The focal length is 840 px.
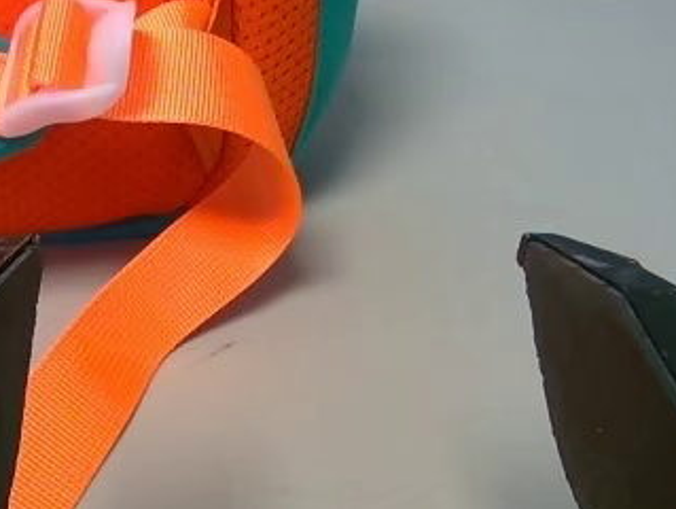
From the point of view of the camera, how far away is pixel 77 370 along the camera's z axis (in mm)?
200

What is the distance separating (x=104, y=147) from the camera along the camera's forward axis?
0.21 m

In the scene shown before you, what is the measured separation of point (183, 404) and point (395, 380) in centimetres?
5.5

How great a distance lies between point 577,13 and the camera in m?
0.41

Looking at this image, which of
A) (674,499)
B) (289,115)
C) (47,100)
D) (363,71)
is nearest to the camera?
(674,499)

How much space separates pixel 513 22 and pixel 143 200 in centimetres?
23.5

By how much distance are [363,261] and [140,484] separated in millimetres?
100

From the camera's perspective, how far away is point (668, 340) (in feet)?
0.32

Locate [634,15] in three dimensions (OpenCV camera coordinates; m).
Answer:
(0.139, -0.113, 0.413)

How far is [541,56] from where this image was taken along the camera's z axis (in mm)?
375

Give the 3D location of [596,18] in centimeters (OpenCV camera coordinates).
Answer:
(12.0, -11.2, 40.9)

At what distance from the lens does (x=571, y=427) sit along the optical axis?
11.6 cm

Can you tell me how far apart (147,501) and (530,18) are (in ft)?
1.00

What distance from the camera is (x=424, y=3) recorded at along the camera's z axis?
0.41 metres

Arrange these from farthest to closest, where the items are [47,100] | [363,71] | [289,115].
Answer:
[363,71]
[289,115]
[47,100]

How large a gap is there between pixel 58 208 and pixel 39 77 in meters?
0.06

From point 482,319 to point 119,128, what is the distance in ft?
0.37

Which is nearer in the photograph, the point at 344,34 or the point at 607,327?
the point at 607,327

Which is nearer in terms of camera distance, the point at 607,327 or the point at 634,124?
the point at 607,327

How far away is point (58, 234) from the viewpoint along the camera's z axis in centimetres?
24.4

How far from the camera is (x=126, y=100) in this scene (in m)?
0.19

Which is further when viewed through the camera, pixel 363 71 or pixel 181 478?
pixel 363 71

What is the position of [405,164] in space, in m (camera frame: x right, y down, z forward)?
(0.023, -0.032, 0.301)
